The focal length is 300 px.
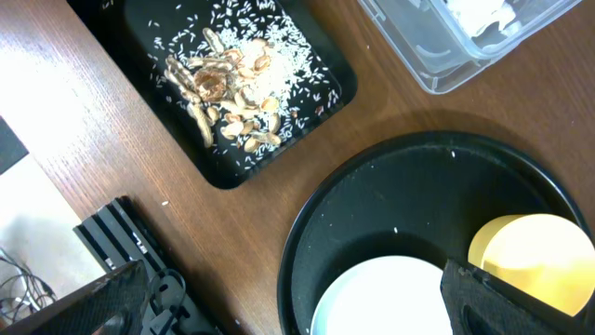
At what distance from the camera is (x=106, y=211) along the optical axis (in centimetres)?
33.5

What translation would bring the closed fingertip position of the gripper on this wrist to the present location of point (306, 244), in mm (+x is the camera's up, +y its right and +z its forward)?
(-55, 10, 260)

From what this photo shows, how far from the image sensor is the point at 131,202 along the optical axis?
352mm

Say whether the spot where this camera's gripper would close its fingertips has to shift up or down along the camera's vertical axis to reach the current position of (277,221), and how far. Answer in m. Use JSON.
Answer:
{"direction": "down", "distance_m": 0.029}

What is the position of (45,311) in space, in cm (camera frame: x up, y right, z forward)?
(-3.0, -5.4, 6.3)

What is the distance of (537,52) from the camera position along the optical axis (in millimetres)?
350

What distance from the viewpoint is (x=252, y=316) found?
1.191ft

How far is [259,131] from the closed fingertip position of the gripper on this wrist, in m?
0.264

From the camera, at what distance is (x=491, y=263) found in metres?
0.325

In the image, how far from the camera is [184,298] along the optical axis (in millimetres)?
329

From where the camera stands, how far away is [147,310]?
0.323 m

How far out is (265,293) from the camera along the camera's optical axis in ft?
1.186

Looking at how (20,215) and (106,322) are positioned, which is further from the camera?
(20,215)

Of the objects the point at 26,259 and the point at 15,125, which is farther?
the point at 26,259

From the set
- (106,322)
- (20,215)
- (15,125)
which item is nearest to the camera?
(106,322)

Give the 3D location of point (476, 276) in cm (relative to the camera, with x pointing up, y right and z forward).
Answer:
(-2.8, 4.7, 7.9)

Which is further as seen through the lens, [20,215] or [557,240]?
[20,215]

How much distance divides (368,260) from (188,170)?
23.7 centimetres

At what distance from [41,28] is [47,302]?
1.329 metres

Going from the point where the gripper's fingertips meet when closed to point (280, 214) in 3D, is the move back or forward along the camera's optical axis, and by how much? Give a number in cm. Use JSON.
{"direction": "forward", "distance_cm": 26.1}

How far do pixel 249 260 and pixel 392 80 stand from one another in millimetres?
269

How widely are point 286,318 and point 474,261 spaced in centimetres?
22.2

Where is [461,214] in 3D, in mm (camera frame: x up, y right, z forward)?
(-54, 194, 356)

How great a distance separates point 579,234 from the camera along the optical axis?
12.02 inches

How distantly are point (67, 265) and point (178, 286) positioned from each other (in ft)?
3.952

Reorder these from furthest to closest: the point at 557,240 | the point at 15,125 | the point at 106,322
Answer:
the point at 15,125
the point at 557,240
the point at 106,322

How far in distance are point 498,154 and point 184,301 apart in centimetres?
39.2
